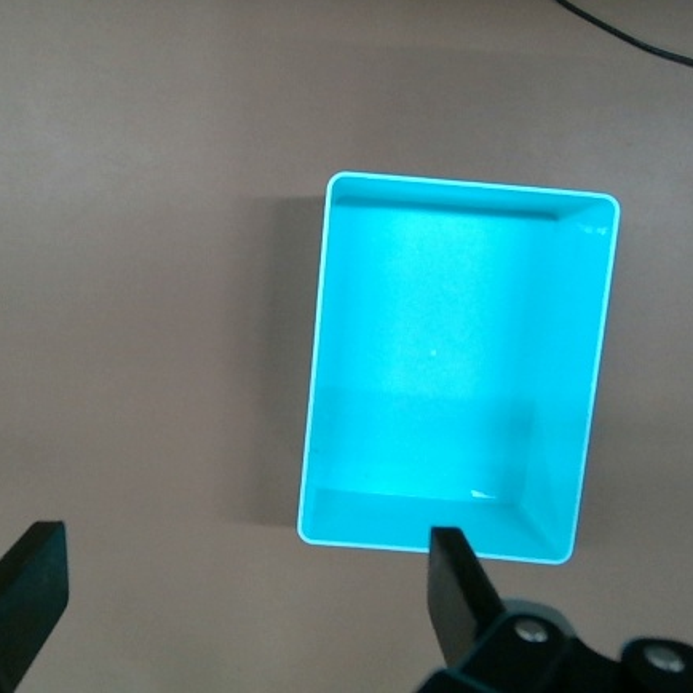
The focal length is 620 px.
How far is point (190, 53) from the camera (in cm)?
59.9
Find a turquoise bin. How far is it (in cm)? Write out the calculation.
Location: (467, 289)
Edges: (314, 355), (595, 380)
Span in pixels = √((595 - 314)² + (380 - 355)²) = 282 px
Actual span ≈ 25.9 cm
Distance from the camera = focal length · actual span / span in pixels = 620 · 25.9 / 282 = 56.9 cm
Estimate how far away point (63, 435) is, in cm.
63.8
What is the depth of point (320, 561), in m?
0.646
